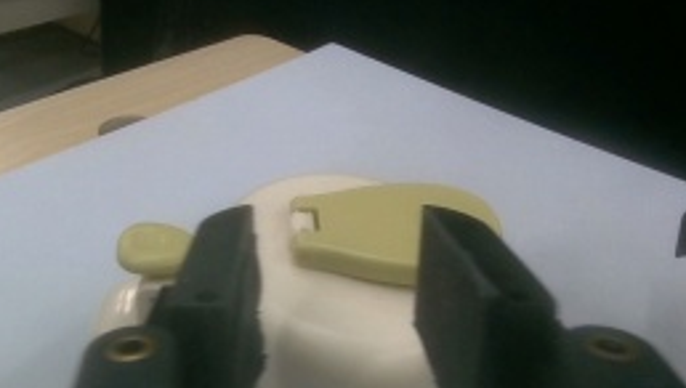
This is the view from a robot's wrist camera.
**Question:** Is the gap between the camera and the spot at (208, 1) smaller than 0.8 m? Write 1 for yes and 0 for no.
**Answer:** 0

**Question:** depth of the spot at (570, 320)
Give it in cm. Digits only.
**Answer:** 32.6

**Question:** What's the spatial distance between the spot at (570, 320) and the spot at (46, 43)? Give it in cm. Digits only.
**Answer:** 205.3

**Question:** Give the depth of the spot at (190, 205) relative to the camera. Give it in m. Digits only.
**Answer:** 0.340

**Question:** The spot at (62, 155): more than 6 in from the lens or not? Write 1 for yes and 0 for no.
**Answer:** 1

